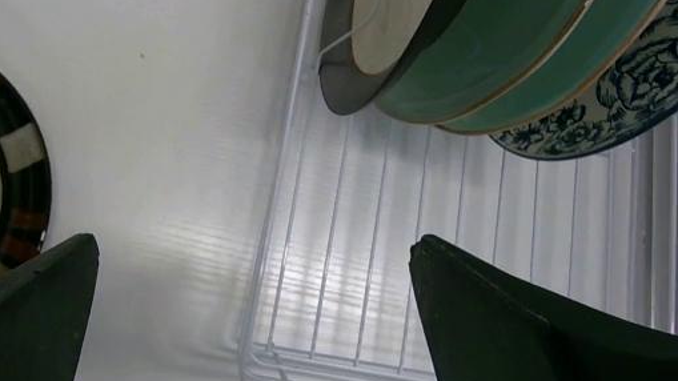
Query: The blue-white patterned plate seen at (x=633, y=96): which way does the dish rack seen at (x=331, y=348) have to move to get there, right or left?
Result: right
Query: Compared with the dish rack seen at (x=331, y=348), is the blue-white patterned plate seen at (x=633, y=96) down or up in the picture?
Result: up
